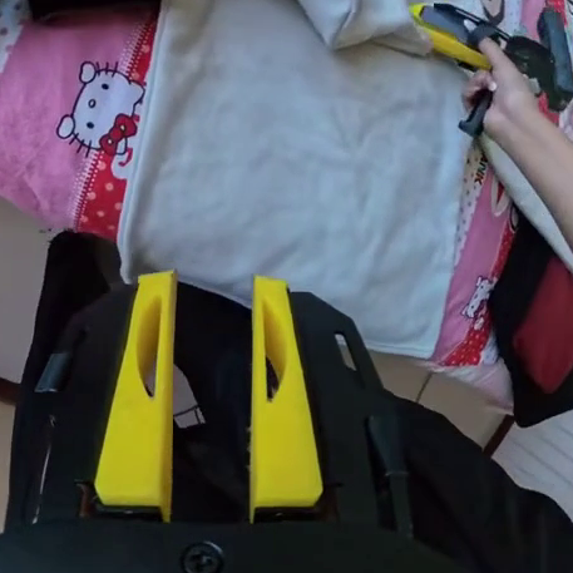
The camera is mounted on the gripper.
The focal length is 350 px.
Q: What's the range from the camera to the long sleeve at column 295, row 137 in cm?
A: Approximately 34.6 centimeters.
Q: How much distance separates the camera from the bed at column 25, row 90 in cm?
A: About 22.2 centimeters.
Q: The long sleeve at column 295, row 137 and the bed at column 25, row 90: distance in cm?
A: Somewhere around 26.5 centimeters.
Q: Find the depth of the point at column 306, row 238. Measure in cm.
A: The depth is 38.7 centimeters.
Q: The point at column 419, row 252 further away than the point at column 45, row 176?
A: yep
Q: Which one is more distant from the lens: the point at column 385, row 341 or the point at column 290, row 237?
A: The point at column 385, row 341 sits farther back.
Q: Quick one: the point at column 465, row 5 or the point at column 157, row 58, which is farther out from the camera?
A: The point at column 465, row 5 is deeper.
Q: Length of the straight line joining the point at column 157, row 58 and the point at column 465, row 5 in cm?
A: That's roughly 47.0 centimeters.
